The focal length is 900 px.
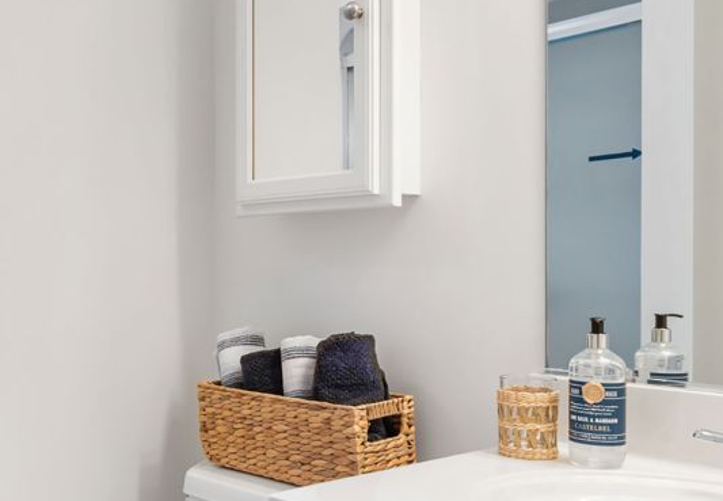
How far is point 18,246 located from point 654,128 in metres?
1.08

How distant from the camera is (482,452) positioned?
4.47ft

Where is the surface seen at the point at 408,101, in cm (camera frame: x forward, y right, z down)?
(156, 7, -25)

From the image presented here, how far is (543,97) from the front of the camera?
1.44 m

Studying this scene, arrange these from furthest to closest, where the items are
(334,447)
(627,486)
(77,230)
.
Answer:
(77,230)
(334,447)
(627,486)

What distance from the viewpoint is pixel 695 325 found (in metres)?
1.31

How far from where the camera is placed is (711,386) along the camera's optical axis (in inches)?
51.2

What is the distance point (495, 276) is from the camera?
149 centimetres

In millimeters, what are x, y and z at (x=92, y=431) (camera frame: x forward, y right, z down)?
(1719, -531, 358)

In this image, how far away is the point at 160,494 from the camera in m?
1.84

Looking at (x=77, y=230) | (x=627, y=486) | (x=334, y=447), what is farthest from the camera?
(x=77, y=230)

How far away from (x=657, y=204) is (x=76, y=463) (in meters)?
1.12

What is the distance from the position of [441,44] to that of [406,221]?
0.30 metres

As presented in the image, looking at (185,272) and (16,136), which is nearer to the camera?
(16,136)

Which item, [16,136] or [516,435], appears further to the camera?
[16,136]

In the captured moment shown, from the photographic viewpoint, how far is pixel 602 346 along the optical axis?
1330mm

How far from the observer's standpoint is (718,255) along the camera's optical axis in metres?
1.30

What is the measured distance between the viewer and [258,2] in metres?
1.71

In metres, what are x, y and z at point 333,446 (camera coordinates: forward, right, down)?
(1.42, -0.05, 0.30)

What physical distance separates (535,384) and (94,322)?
0.85 meters

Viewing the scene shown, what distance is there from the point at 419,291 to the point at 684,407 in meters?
0.45

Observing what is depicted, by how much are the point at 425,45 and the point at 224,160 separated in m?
0.56

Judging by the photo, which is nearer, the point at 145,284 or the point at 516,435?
the point at 516,435
